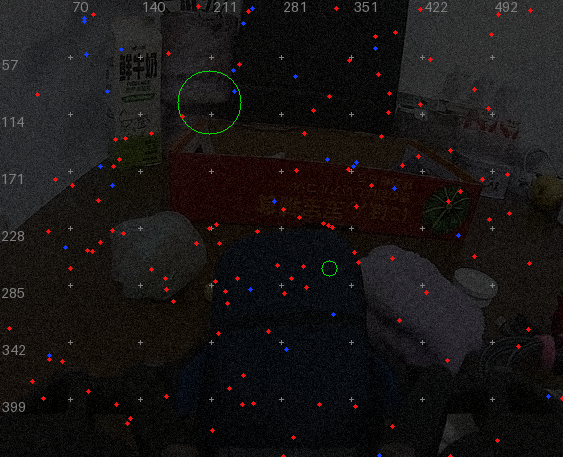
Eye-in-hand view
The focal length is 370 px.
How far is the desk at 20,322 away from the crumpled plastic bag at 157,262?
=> 11.1 centimetres
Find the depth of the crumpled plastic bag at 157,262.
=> 21.6 centimetres
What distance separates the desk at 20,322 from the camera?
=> 19.7 centimetres
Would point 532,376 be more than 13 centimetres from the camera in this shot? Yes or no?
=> yes
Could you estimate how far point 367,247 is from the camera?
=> 34.4 centimetres
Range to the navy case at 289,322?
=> 13.9 centimetres
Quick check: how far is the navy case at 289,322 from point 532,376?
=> 18.1 centimetres
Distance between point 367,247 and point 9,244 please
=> 35.0 centimetres
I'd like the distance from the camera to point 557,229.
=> 48.5 centimetres
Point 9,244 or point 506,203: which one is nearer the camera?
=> point 9,244
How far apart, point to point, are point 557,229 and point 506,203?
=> 11.0 centimetres
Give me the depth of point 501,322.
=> 24.2 centimetres
